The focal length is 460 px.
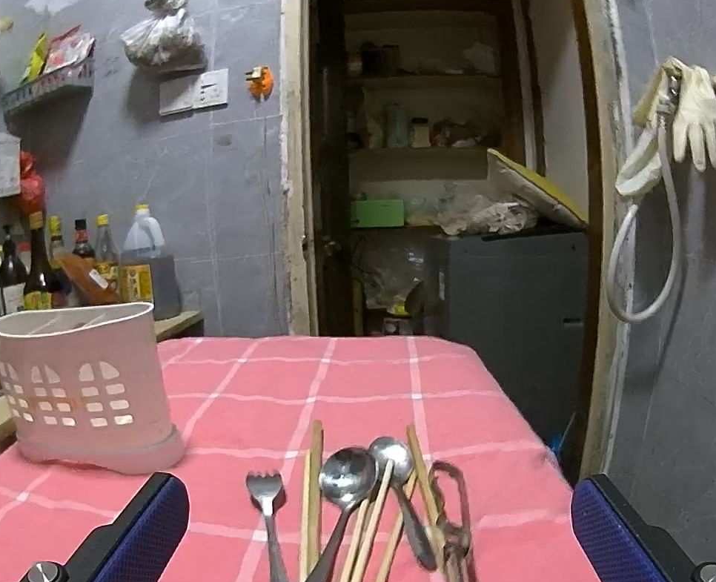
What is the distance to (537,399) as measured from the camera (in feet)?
4.399

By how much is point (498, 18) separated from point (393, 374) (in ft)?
7.144

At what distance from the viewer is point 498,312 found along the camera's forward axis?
131.5 cm

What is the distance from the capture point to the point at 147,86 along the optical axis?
3.090ft

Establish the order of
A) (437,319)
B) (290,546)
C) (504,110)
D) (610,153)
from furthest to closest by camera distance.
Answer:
(504,110) → (437,319) → (610,153) → (290,546)

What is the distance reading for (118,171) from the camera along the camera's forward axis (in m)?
0.980

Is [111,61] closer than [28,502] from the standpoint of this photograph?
No

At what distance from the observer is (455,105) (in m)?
2.144

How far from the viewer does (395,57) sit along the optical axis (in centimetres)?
210.8

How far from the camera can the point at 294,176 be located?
96.2cm

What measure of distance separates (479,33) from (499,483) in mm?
2369

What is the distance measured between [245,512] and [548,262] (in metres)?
1.238

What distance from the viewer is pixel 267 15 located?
0.900m

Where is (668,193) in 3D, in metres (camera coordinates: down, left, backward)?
(-0.209, -0.599, -0.727)

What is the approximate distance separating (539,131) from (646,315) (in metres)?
1.346

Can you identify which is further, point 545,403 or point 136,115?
point 545,403

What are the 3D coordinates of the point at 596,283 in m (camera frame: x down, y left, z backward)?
(-0.030, -0.573, -0.997)

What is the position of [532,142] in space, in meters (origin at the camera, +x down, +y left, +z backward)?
(-0.730, -0.822, -1.998)

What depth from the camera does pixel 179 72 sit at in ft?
3.031

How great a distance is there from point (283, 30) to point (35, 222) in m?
0.691

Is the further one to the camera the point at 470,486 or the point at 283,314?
the point at 283,314

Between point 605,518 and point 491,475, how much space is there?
0.244 m

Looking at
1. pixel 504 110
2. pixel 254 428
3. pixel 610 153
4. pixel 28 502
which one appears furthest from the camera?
pixel 504 110
